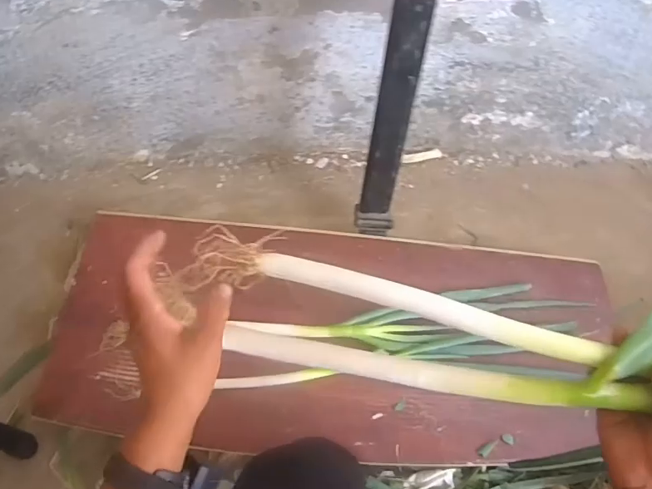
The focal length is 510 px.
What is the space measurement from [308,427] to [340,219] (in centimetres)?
47.1

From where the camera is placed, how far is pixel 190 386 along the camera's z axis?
33.6cm

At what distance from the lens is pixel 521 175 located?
47.84 inches

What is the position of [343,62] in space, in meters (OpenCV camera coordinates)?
(0.032, -0.363, 0.980)

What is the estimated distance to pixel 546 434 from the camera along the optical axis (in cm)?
72.5

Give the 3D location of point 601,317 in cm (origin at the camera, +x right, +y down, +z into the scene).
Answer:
(51.4, 13.5, 85.3)

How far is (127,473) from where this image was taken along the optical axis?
30.8 cm

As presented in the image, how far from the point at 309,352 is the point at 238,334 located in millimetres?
68

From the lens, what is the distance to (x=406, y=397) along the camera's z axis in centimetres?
72.9

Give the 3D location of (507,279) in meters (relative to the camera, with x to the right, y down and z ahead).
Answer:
(0.322, 0.062, 0.868)

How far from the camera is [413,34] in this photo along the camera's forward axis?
654 millimetres

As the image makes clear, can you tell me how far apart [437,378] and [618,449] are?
0.15 m

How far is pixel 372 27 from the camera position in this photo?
35.96 inches

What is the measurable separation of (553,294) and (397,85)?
46.3 centimetres

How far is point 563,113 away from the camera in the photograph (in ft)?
3.67

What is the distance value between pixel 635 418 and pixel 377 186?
0.62 meters

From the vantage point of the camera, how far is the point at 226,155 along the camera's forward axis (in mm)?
1146

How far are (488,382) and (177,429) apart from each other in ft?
0.74
